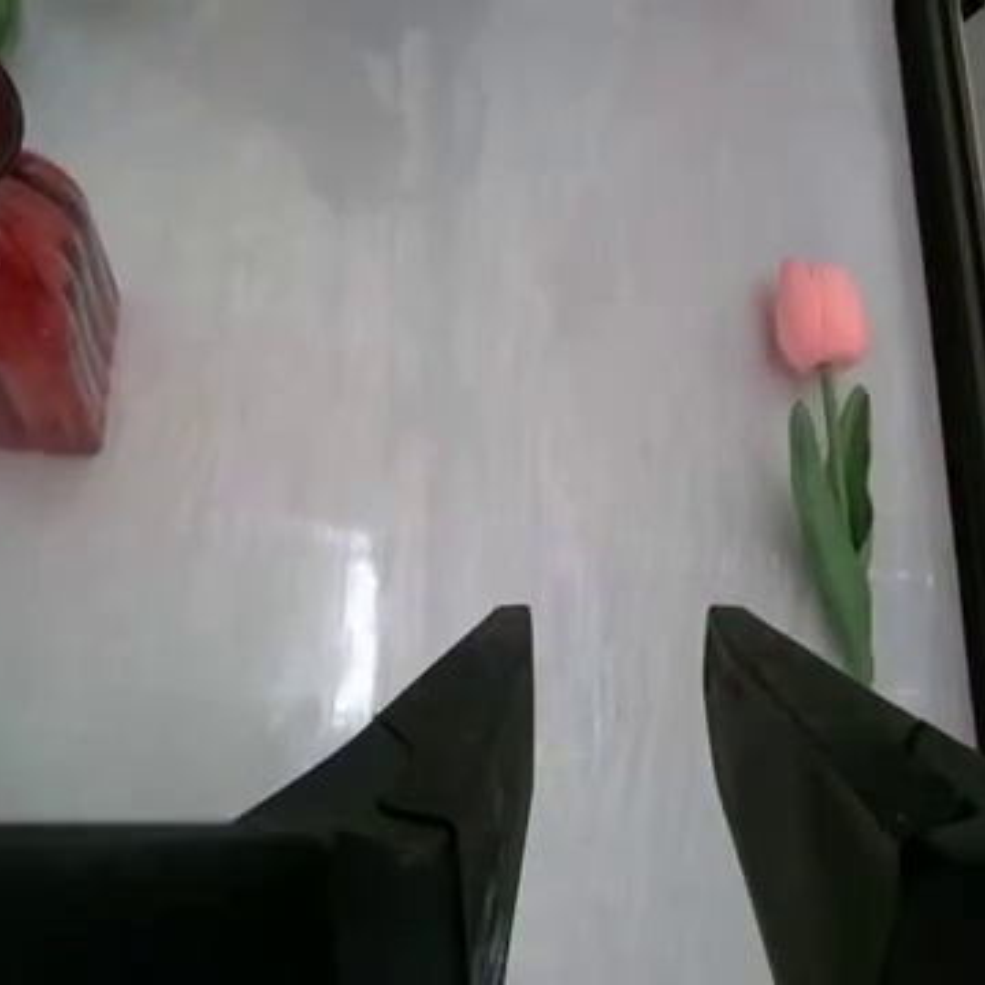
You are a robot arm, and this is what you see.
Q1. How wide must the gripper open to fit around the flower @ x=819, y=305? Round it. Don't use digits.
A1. four centimetres

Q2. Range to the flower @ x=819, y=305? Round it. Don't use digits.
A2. thirty-three centimetres

